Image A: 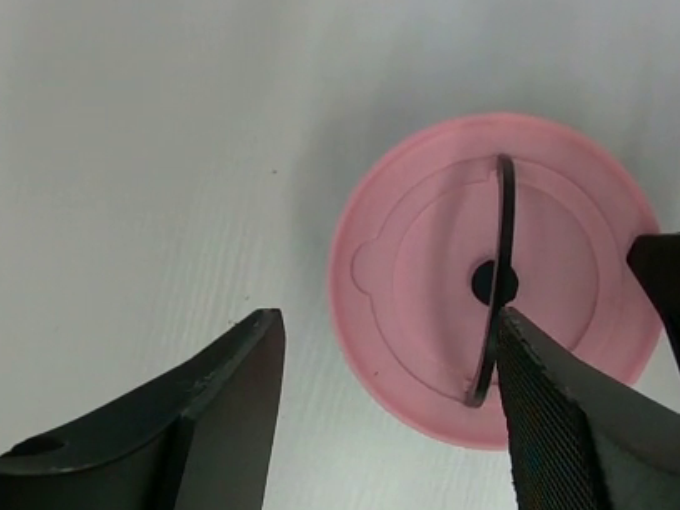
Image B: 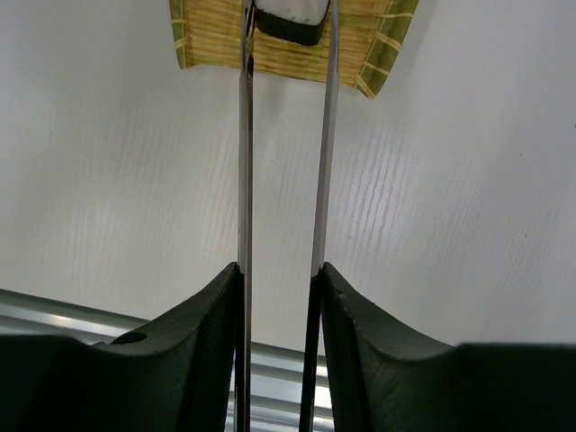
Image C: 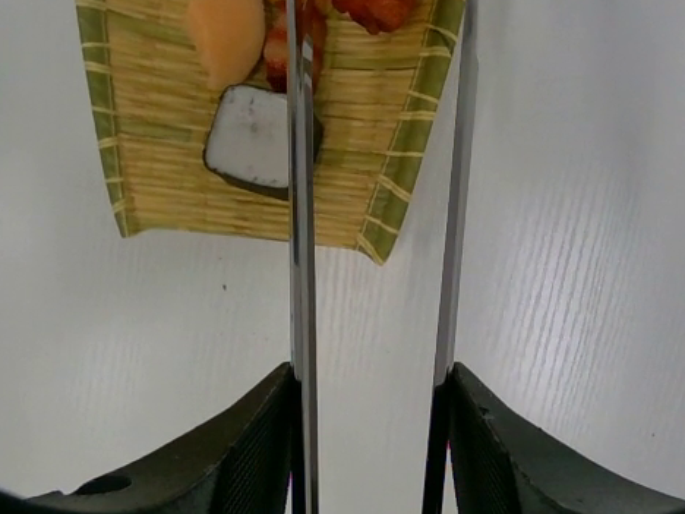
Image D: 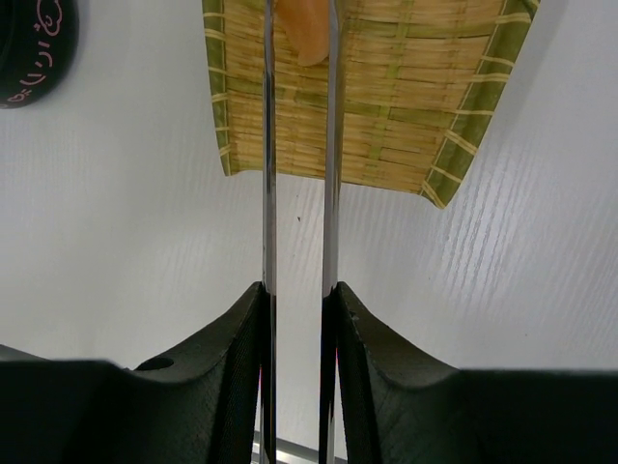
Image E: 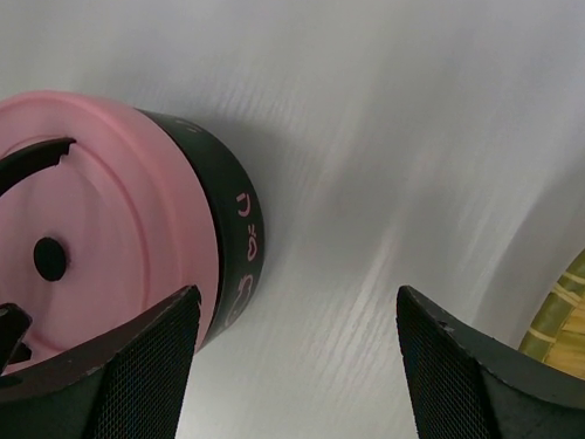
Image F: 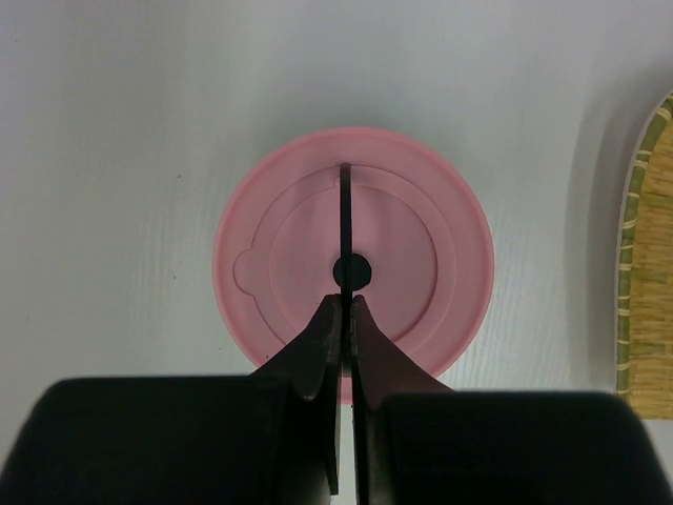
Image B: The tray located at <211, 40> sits 21.6 cm from the camera.
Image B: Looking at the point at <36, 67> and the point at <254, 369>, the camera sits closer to the point at <36, 67>.
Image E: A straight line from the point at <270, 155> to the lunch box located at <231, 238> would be 5.2 cm long.
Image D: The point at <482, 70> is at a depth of 18.1 cm.
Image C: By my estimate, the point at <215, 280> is 29.9 cm from the camera.
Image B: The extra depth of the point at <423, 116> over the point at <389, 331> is 17.1 cm.
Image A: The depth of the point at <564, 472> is 8.7 cm.
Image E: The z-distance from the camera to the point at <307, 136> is 20.7 cm.
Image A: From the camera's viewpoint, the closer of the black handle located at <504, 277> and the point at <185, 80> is the black handle located at <504, 277>.
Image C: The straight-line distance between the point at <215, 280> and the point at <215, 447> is 21.6 cm.
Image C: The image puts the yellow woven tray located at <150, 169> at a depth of 26.9 cm.
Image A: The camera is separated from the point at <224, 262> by 31.4 cm.
